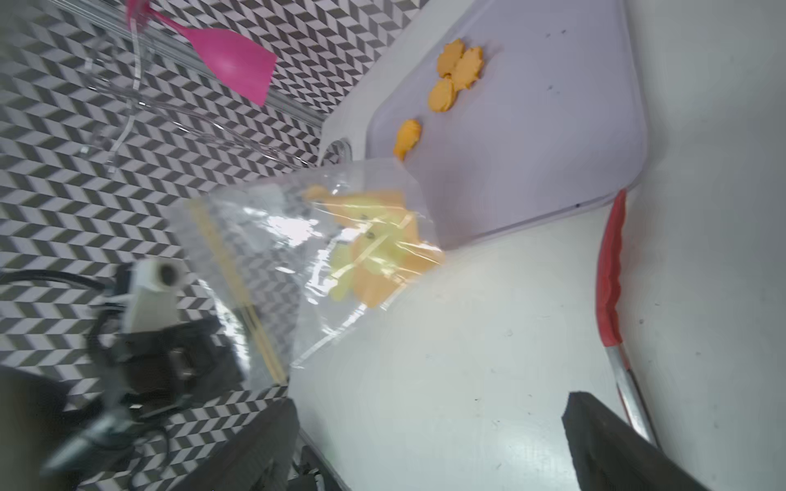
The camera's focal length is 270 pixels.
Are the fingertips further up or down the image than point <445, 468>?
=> Up
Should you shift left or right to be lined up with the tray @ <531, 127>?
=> Right
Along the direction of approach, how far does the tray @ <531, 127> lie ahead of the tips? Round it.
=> 0.20 m
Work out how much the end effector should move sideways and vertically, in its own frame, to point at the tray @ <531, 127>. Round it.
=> 0.10 m to the right, 0.07 m up
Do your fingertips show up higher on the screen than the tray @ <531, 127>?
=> No
